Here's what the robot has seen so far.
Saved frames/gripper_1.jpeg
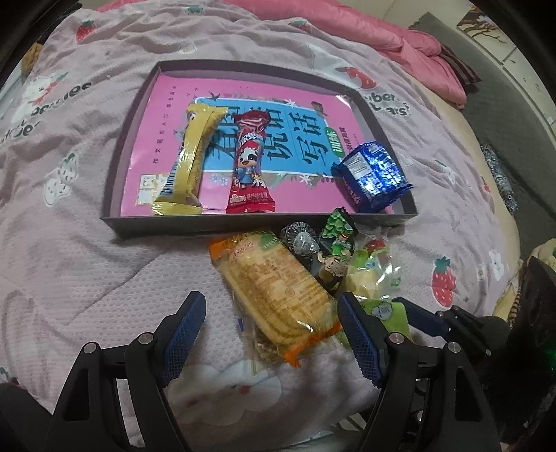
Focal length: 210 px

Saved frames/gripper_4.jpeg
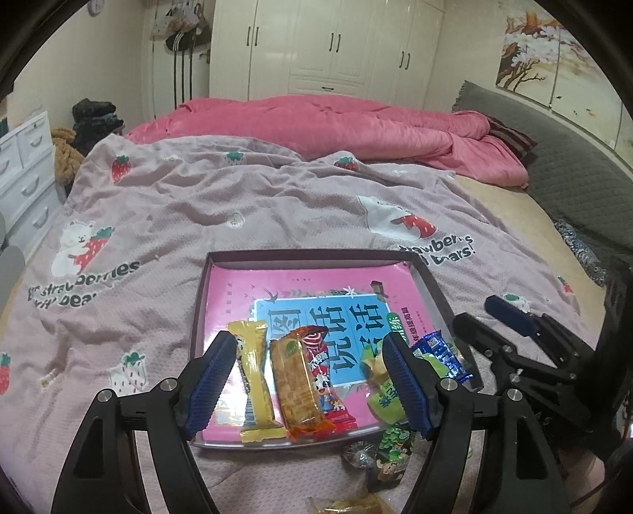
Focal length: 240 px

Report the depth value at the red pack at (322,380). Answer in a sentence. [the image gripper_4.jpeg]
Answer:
The camera is 20.6 centimetres from the red pack at (322,380).
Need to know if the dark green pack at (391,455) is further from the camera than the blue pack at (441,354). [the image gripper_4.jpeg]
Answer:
no
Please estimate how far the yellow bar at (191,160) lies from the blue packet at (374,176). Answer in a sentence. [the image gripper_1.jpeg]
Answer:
My estimate is 16.8 centimetres.
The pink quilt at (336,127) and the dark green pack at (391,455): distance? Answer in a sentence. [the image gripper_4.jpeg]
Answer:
It's about 75.9 centimetres.
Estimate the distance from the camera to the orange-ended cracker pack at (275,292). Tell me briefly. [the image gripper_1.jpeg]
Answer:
12.4 centimetres.
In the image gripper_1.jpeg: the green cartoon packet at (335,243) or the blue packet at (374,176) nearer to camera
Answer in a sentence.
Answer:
The green cartoon packet is nearer the lens.
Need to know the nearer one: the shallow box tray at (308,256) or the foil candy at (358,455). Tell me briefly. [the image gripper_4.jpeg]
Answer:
Closer: the foil candy
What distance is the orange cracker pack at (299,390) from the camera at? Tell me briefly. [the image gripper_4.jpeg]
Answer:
Somewhere near 18.6 centimetres.
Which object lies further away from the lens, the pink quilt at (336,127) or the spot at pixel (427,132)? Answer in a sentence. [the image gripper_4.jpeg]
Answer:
The spot at pixel (427,132) is more distant.
